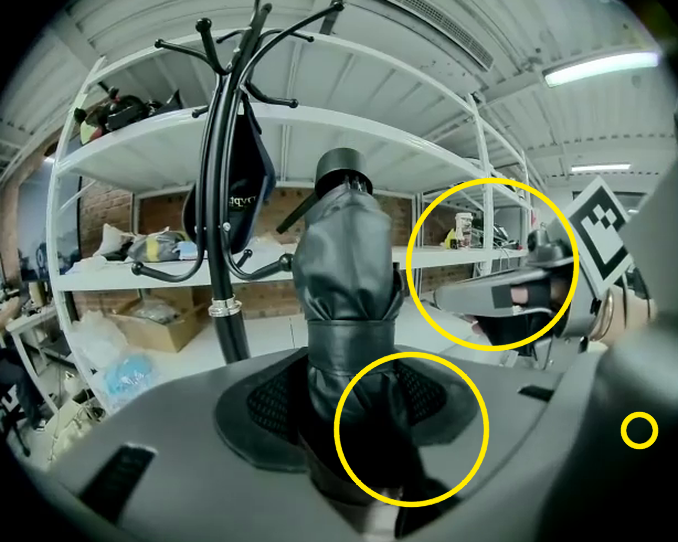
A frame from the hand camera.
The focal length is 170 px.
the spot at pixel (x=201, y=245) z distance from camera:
8.0 inches.
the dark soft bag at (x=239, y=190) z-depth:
10.5 inches.
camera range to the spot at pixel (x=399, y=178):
33.8 inches.
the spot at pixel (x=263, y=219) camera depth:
36.7 inches.
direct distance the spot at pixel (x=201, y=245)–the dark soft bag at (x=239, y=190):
5.1 inches.
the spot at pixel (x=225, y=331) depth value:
8.9 inches.
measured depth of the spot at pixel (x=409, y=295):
53.4 inches.
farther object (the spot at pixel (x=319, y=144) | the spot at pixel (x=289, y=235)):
The spot at pixel (x=289, y=235).
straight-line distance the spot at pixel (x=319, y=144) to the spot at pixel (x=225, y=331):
25.4 inches.
